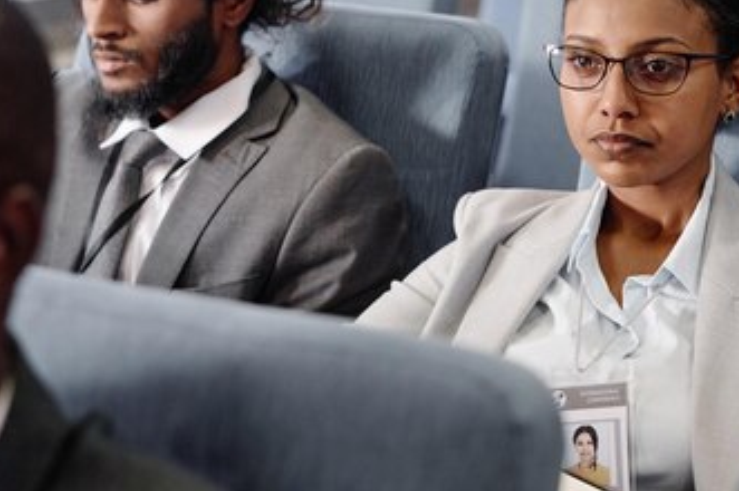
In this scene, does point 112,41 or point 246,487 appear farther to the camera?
point 112,41

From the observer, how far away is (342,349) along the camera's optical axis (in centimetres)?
130

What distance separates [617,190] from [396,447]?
3.80ft

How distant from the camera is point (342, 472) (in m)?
1.27

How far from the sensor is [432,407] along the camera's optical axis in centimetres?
124

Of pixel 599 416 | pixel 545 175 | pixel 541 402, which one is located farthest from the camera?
pixel 545 175

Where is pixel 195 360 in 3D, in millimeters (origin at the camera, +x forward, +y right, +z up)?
(1349, -106, -70)

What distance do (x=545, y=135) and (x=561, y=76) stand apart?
0.75 meters

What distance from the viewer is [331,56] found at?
2.86 meters

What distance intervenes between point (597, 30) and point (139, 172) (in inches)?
25.1

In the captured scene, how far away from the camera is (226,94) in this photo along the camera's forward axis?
8.90 ft

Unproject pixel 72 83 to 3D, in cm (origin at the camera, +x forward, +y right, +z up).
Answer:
(288, -38, 21)

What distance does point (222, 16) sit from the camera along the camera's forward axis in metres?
2.79

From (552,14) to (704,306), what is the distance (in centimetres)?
108

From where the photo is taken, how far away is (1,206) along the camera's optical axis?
1.23 m

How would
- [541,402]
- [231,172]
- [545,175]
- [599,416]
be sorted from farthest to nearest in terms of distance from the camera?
[545,175] > [231,172] > [599,416] > [541,402]

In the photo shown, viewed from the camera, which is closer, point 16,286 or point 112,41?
point 16,286

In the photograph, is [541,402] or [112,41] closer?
[541,402]

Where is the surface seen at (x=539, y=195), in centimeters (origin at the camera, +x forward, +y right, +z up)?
(243, 19, 6)

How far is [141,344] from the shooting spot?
138cm

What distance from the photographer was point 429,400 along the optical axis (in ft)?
4.08

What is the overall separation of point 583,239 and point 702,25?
0.28 meters

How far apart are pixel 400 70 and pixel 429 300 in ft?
1.71
